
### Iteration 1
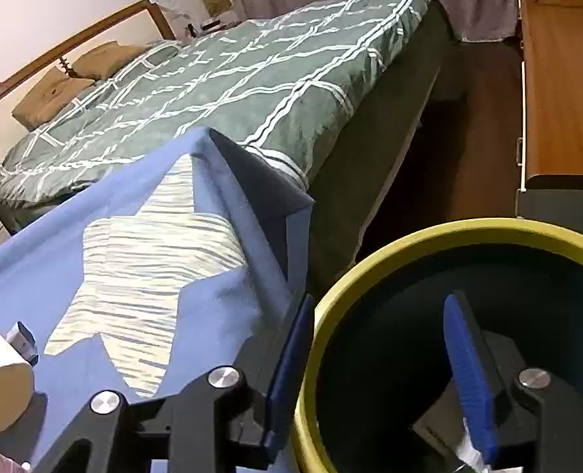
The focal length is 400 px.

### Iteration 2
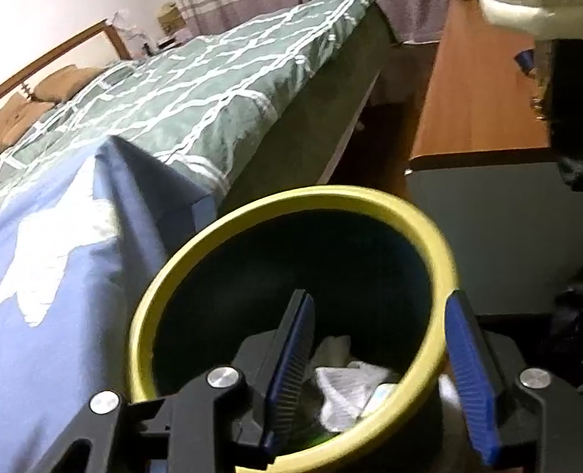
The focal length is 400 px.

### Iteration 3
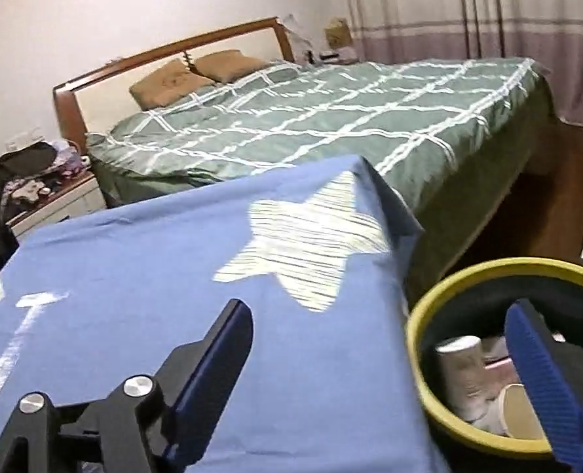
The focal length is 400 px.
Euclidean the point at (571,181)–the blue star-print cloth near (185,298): 2157 mm
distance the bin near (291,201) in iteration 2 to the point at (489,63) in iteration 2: 612 mm
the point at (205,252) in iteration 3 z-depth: 476 mm
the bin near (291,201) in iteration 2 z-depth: 338 mm
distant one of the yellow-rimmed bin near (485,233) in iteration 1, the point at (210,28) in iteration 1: The point at (210,28) in iteration 1
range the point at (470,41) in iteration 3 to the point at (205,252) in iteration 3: 2948 mm
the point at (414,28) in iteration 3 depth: 2850 mm
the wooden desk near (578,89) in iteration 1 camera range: 563 mm
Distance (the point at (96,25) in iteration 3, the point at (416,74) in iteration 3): 2049 mm
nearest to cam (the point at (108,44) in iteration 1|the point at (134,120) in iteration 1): The point at (134,120) in iteration 1
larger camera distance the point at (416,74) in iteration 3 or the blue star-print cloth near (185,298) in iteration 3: The point at (416,74) in iteration 3
